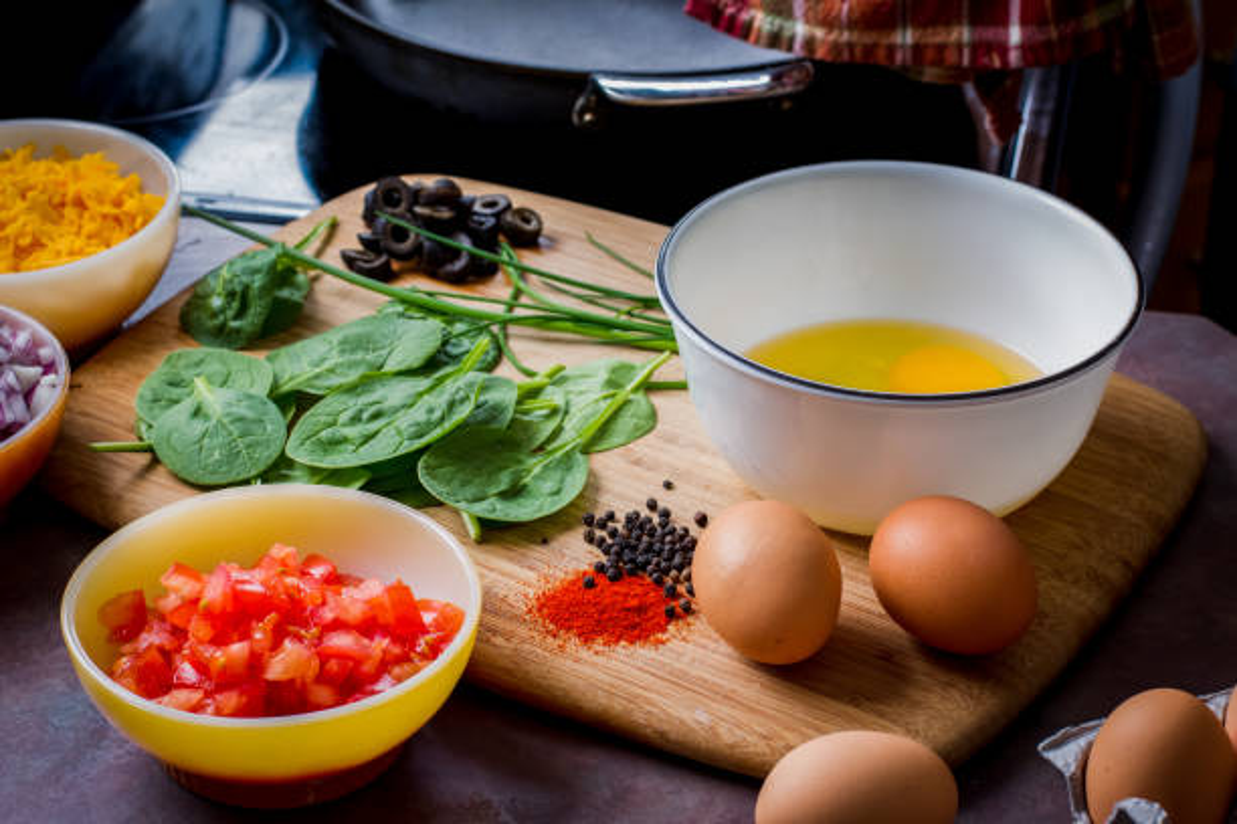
Input: What's the grasp width for the bowl of diced tomato at column 271, row 635 (inches)?
Output: 4.6
Input: What is the true length of the diced tomato at column 273, row 635, not its size in pixels (inches)?
Output: 3.9
Input: If I drew a straight line from the diced tomato at column 273, row 635 to the pile of black olives at column 439, row 221, how long would it be (inches)?
Output: 11.2
Input: please estimate depth for the bowl of diced tomato at column 271, row 635
Measure in inches.
Output: 21.8
